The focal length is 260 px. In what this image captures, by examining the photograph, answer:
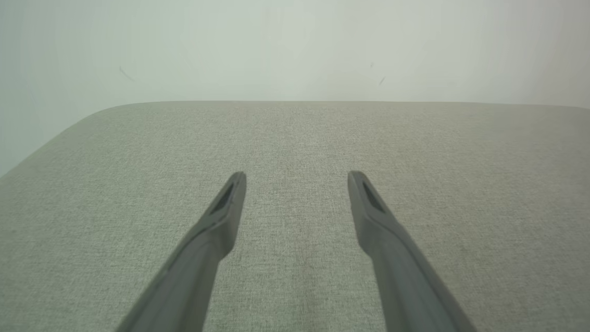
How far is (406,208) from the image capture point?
232mm

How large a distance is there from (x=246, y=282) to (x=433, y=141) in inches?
11.30

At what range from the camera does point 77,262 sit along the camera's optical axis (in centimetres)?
18.3

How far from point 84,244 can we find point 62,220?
0.044 meters

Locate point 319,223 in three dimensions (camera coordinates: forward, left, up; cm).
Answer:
(21.6, -2.1, -5.0)

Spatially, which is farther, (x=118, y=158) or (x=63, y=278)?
(x=118, y=158)

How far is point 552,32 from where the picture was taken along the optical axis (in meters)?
0.577

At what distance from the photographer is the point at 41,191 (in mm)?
246

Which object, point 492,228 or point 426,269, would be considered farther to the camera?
point 492,228

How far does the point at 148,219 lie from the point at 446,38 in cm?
69.0

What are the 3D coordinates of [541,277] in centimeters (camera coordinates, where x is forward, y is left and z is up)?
(18.4, -19.2, -8.6)

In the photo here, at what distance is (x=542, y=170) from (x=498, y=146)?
5.5 cm

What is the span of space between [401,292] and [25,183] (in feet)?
1.234

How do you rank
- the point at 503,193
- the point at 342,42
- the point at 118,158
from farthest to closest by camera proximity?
the point at 342,42 → the point at 118,158 → the point at 503,193

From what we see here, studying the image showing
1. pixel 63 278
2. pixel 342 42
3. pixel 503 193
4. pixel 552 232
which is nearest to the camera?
pixel 63 278

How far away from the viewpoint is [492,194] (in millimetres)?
247

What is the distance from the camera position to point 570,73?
631 mm

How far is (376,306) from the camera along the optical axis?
167mm

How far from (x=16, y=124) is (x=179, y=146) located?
596 mm

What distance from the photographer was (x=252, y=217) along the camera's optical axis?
22.1 cm

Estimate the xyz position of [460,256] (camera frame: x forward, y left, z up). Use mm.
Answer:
(197, -133, -72)

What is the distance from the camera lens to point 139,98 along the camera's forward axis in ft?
1.913

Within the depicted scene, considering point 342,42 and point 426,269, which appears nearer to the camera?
point 426,269
